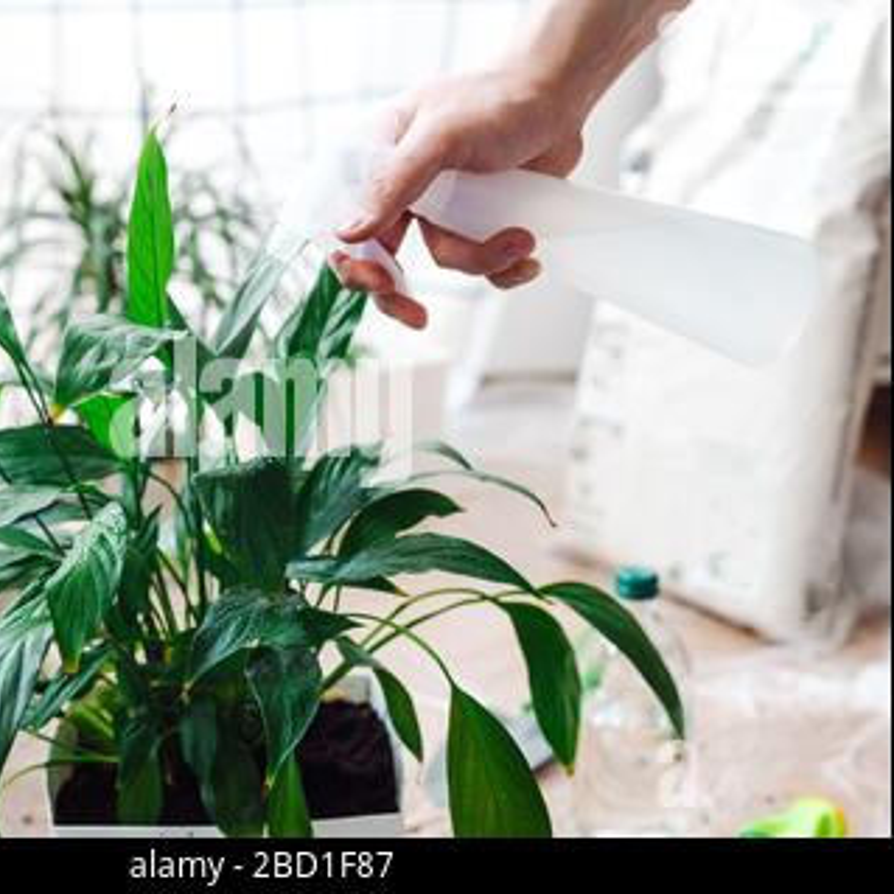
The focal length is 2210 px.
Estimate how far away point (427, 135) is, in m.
1.06
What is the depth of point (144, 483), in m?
1.07
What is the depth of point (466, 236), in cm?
109.2
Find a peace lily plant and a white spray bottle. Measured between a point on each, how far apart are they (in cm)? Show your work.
Peace lily plant: pixel (194, 556), depth ≈ 107.2 cm
White spray bottle: pixel (592, 248), depth ≈ 104.7 cm
Difference in the image plane ≈ 24.0 cm
Depth difference = 107.2 − 104.7 = 2.5 cm
Total distance = √(difference in the image plane² + depth difference²) = √(24.0² + 2.5²) = 24.1 cm
